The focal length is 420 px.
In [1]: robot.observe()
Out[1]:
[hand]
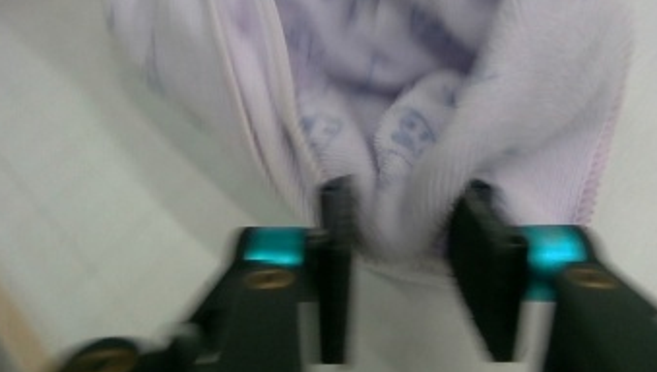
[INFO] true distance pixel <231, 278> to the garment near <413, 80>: 12 centimeters.
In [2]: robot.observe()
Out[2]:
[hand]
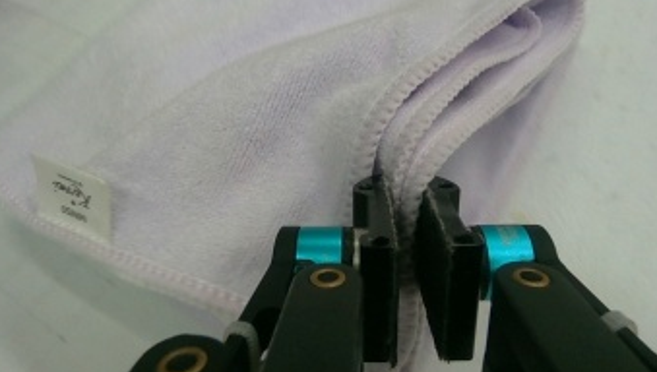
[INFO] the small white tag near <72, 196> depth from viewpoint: 17 centimeters.
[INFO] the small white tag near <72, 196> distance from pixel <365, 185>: 13 centimeters.
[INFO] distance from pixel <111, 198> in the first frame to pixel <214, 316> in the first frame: 14 centimeters.
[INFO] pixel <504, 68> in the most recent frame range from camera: 15 centimeters.
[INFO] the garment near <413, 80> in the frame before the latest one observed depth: 16 centimeters.
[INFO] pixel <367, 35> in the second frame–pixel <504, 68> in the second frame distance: 6 centimeters.
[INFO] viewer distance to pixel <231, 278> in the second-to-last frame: 7 centimeters.
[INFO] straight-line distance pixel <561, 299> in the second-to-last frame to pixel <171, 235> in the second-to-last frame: 14 centimeters.
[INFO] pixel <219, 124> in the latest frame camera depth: 17 centimeters.
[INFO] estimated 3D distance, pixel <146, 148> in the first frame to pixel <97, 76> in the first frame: 6 centimeters.
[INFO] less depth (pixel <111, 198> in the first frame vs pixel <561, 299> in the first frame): Pixel <561, 299> in the first frame.
